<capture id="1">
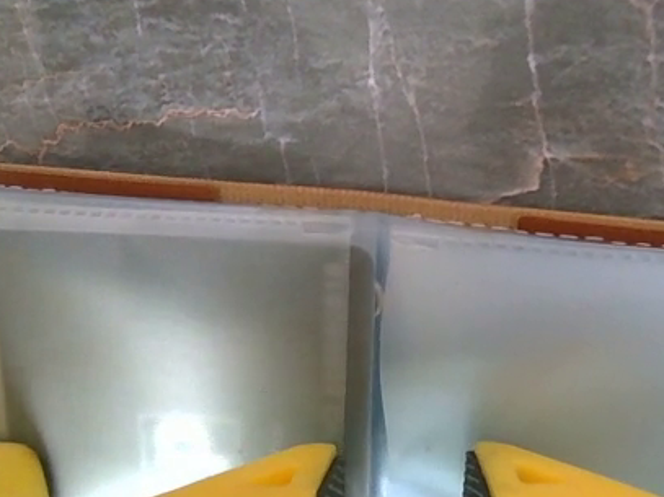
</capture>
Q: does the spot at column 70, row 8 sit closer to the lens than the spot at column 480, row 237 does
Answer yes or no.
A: No
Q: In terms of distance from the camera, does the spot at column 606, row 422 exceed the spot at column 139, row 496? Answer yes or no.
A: No
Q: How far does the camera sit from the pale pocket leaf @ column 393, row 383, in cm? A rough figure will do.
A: 9 centimetres
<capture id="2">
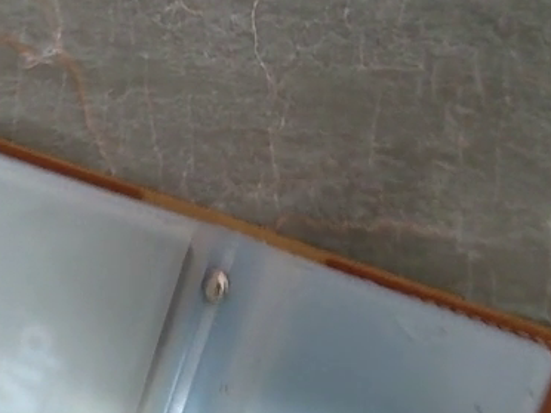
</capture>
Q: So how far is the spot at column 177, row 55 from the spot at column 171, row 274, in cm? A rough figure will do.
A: 5 centimetres
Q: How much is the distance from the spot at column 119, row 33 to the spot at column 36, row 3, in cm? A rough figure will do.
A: 2 centimetres
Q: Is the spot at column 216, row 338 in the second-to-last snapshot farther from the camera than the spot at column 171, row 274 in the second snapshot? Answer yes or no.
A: No
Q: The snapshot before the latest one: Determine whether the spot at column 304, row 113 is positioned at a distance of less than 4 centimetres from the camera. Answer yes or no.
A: No
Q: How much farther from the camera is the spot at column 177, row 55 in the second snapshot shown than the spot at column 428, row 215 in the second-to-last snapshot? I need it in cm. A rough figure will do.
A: 4 centimetres
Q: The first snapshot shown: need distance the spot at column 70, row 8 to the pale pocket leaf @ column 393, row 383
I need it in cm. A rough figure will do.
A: 8 centimetres
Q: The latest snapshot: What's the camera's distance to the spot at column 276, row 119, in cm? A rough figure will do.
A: 13 centimetres
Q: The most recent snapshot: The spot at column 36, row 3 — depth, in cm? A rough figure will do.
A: 14 centimetres
